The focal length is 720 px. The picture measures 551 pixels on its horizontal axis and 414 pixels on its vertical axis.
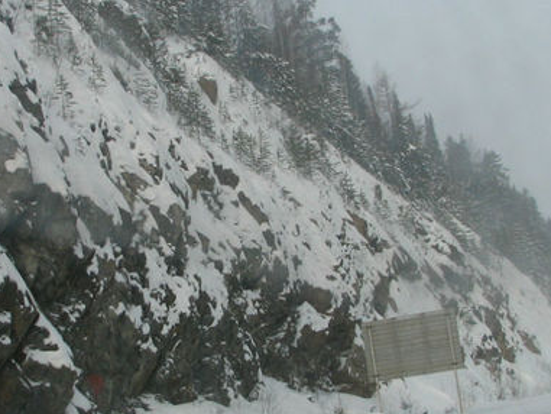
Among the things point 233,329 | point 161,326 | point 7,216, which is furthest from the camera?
point 233,329

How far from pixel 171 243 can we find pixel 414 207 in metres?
37.9

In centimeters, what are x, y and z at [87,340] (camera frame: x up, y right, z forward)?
(-304, -426, 1577)

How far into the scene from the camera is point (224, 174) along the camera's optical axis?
26.9 m

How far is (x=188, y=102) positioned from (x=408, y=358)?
524 inches

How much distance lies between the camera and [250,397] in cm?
2155

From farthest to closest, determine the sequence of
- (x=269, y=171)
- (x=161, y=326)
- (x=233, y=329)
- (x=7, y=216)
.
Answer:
1. (x=269, y=171)
2. (x=233, y=329)
3. (x=161, y=326)
4. (x=7, y=216)

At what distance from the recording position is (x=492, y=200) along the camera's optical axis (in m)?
83.9

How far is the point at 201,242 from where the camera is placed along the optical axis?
22450mm

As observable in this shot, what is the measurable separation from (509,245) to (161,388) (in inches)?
2721

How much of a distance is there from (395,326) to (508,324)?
31518mm

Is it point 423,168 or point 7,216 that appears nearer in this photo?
point 7,216

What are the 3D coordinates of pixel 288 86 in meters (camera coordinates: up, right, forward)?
(7.21, 0.65, 44.24)

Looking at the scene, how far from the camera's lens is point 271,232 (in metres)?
27.1

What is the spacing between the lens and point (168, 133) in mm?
24985

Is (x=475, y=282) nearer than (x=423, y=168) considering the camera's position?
Yes

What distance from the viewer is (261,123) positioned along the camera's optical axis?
1488 inches

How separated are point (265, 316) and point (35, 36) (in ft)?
38.3

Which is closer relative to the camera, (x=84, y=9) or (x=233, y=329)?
(x=233, y=329)

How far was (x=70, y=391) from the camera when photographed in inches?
543

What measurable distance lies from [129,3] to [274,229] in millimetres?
13148

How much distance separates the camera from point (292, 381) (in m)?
24.8

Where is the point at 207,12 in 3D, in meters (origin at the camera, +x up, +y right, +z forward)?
(11.00, -3.95, 41.30)
